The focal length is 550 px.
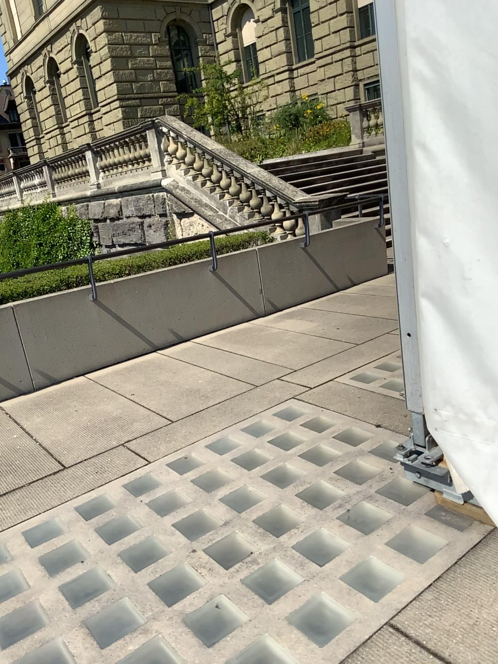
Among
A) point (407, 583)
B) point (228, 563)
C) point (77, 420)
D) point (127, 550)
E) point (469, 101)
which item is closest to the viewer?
point (469, 101)

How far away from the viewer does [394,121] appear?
6.78ft

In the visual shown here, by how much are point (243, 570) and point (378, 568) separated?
0.53 metres

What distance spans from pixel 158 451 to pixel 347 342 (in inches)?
84.5

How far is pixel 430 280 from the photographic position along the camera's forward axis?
7.12 feet

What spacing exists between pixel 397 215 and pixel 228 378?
244 cm

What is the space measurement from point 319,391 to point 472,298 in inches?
75.4

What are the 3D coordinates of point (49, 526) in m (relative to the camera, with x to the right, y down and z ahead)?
(-0.96, 0.98, 2.66)

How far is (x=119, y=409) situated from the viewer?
13.3ft

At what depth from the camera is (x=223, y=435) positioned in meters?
3.36

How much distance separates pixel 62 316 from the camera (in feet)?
16.1

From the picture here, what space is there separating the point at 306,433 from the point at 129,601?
1.44 m

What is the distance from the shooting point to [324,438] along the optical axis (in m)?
3.14

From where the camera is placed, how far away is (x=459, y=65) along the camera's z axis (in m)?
1.84

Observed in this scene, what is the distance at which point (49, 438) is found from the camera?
3697 millimetres

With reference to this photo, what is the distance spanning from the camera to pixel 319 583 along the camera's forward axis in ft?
6.77

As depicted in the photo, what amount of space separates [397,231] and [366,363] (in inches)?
81.9

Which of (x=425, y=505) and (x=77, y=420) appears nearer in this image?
(x=425, y=505)

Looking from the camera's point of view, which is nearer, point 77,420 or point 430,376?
point 430,376

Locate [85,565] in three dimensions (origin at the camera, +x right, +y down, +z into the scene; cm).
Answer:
(-69, 103, 235)

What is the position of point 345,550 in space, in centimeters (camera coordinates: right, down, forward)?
(39, 91, 222)

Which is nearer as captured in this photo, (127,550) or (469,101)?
(469,101)

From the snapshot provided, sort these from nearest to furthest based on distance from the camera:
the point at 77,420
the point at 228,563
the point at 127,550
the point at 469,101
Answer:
the point at 469,101, the point at 228,563, the point at 127,550, the point at 77,420
